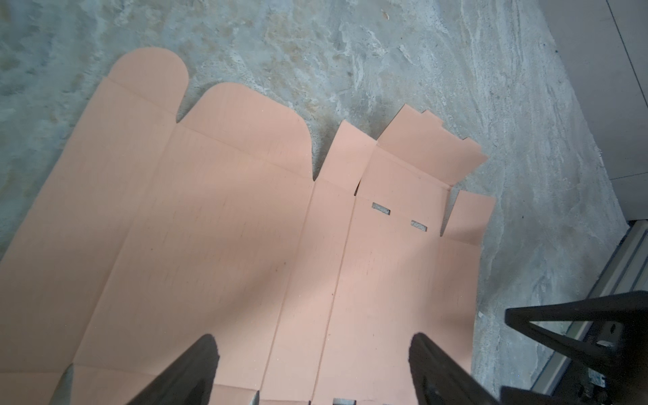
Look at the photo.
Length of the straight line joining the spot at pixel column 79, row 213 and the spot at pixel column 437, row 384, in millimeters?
188 millimeters
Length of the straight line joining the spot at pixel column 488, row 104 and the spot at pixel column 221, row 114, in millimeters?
314 millimeters
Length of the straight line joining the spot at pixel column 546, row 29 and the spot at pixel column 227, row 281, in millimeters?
573 millimeters
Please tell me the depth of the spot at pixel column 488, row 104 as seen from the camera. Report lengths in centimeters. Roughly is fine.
28 centimeters
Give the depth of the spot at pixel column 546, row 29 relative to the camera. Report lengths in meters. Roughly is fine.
0.36 meters
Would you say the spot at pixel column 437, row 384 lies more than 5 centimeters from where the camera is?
yes
